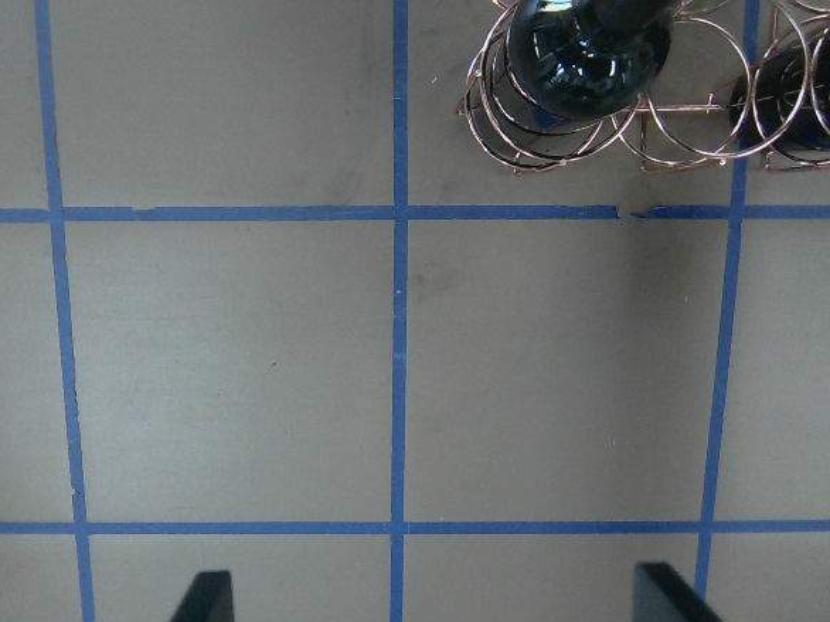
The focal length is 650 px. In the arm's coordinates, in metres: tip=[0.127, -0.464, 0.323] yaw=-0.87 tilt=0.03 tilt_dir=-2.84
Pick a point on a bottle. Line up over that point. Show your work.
Bottle: pixel (582, 55)
Spot straight below the gripper: (403, 365)
Offset right in the picture ≈ 0.075 m
Offset up in the picture ≈ 0.162 m
Picture right, in the arm's axes = (cos(yaw), sin(yaw)) = (cos(-0.87), sin(-0.87)) = (0.645, -0.764)
Picture up, in the arm's axes = (-sin(yaw), cos(yaw)) = (0.764, 0.645)
Move = offset right × picture right + offset up × picture up = 0.075 × (0.645, -0.764) + 0.162 × (0.764, 0.645) = (0.172, 0.047) m
Goal = tip + move = (0.127, -0.464) + (0.172, 0.047) = (0.299, -0.417) m
Distance to move = √(0.172² + 0.047²) = 0.178 m
Lined up before the move (within 0.02 m)? 0.178 ≥ 0.02, so no
